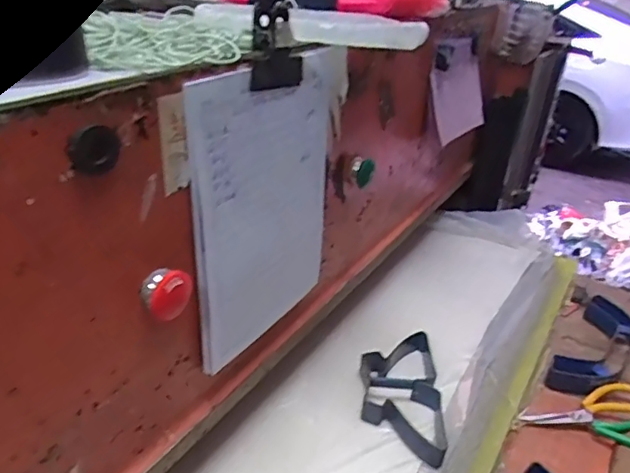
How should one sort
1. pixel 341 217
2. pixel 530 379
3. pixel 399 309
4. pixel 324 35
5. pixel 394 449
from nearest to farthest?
pixel 324 35
pixel 394 449
pixel 341 217
pixel 530 379
pixel 399 309

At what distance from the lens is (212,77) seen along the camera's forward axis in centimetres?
38.5

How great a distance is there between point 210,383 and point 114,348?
5.27 inches

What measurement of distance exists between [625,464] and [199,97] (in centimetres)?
62.3

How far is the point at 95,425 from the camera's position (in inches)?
15.64

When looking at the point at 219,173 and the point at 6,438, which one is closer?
the point at 6,438

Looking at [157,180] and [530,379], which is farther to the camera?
[530,379]

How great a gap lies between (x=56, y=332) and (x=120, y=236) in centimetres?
7.4

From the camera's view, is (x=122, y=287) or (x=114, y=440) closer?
(x=122, y=287)

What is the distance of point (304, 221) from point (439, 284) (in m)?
0.466

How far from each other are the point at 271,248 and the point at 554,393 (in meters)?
0.482

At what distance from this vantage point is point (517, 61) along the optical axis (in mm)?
1001

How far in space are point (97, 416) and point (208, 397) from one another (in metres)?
0.126

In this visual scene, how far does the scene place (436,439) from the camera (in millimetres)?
609

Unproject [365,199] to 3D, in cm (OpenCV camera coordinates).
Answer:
(6.9, -5.0, 71.1)

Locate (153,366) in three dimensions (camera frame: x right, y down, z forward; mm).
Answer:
(-135, 108, 438)

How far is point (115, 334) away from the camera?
15.35 inches

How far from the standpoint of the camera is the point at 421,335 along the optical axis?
0.734 meters

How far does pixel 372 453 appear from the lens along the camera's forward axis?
0.596 metres

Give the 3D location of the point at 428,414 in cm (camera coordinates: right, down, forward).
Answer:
(14.1, 22.1, 65.0)

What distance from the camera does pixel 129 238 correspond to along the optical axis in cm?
37.0

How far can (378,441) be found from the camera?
0.611 meters

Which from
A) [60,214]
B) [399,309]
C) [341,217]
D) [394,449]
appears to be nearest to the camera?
[60,214]
